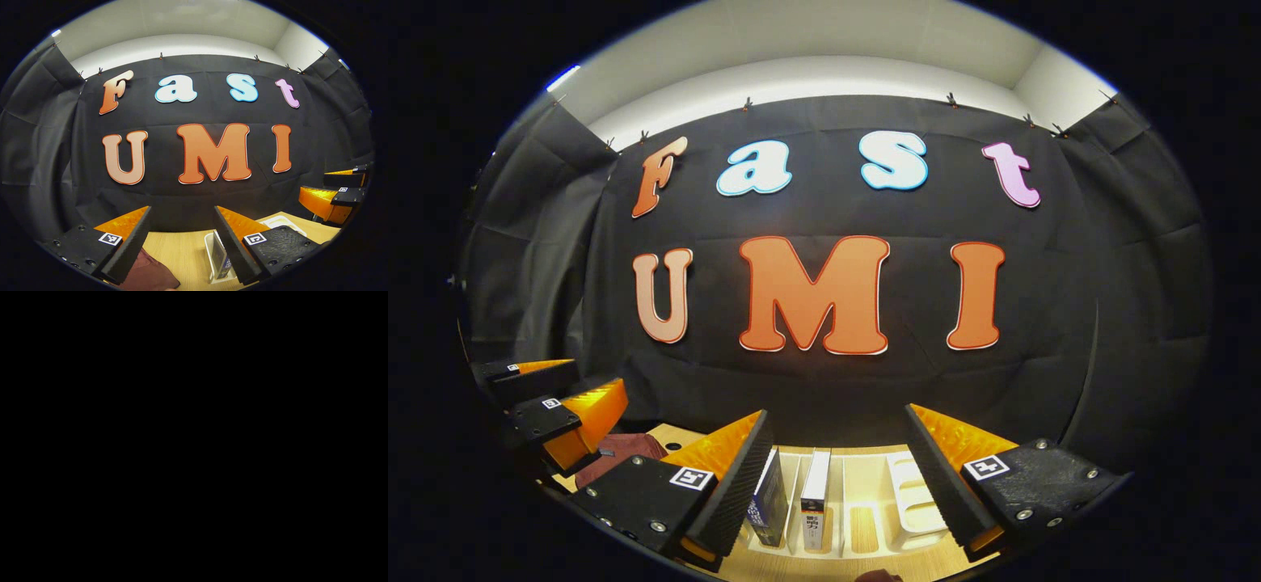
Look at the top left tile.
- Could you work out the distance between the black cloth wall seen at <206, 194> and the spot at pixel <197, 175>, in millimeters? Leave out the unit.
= 125
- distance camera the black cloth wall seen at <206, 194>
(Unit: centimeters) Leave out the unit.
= 61.4
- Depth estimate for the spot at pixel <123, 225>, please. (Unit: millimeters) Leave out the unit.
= 81
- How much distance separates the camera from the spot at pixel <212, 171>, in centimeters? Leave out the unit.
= 61.5
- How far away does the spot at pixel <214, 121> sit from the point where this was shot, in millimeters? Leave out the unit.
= 644
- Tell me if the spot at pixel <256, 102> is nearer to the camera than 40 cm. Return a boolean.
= false
